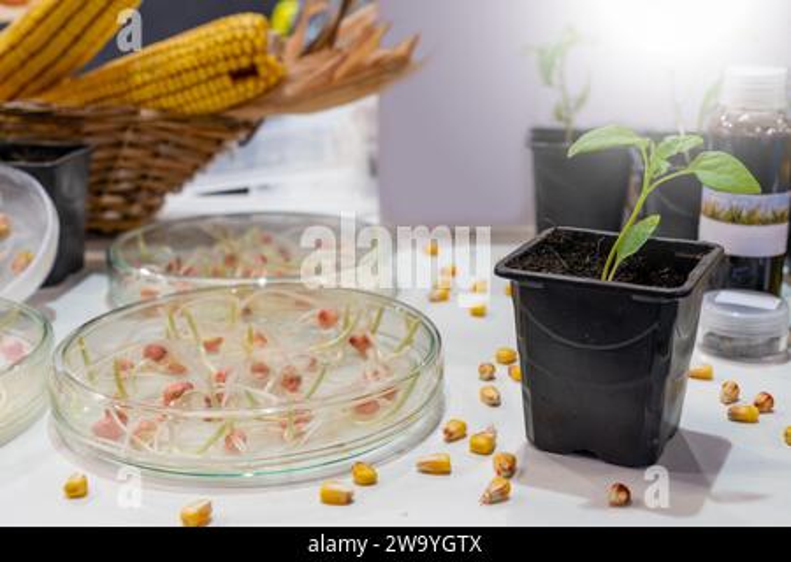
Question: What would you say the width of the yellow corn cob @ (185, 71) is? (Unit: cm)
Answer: Approx. 4.0 centimeters.

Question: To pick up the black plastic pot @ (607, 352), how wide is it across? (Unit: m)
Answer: Approx. 0.080 meters.

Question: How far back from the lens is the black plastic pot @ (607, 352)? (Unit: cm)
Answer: Approx. 54.9 centimeters.

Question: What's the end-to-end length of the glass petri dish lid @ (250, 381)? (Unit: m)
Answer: Approx. 0.154 meters.

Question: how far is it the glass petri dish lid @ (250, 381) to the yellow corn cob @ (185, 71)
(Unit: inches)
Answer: Approx. 8.6 inches.

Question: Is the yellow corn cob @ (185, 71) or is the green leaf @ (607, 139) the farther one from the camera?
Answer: The yellow corn cob.

